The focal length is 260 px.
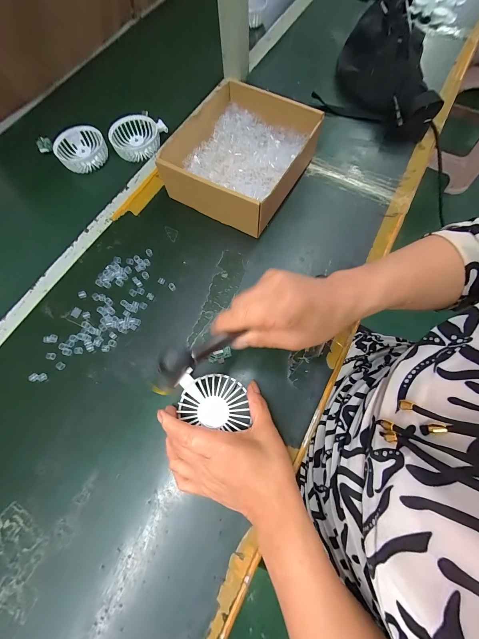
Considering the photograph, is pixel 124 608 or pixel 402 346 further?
pixel 402 346

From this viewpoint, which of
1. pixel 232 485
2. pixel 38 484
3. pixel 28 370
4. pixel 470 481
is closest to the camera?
pixel 470 481

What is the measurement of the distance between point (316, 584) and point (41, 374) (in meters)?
0.363

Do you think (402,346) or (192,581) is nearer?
(192,581)

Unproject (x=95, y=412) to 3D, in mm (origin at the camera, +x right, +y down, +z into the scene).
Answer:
(-176, 114, 312)

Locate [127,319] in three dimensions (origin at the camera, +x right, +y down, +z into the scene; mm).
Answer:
(-152, 0, 346)

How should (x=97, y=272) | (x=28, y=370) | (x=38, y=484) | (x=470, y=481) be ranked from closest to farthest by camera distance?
(x=470, y=481)
(x=38, y=484)
(x=28, y=370)
(x=97, y=272)

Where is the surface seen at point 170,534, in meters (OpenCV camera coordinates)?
(-0.072, 0.226, 0.267)

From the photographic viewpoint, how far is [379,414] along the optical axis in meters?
0.273

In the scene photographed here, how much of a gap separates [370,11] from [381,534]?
0.765 m

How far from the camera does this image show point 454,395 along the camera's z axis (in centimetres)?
21.8

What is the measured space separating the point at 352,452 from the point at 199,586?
209mm

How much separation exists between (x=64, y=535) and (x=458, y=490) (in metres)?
0.368

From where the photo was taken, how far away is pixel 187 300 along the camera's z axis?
361 mm

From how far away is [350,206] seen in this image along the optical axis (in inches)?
16.19

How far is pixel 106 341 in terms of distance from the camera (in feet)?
1.109

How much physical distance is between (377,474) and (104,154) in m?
0.643

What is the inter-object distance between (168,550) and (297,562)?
0.138 metres

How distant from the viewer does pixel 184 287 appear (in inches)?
14.48

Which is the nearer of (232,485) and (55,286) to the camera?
(232,485)

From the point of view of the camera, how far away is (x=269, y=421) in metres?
0.272

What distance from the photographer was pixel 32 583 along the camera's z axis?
0.255 m

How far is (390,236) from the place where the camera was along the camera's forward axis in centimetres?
39.2
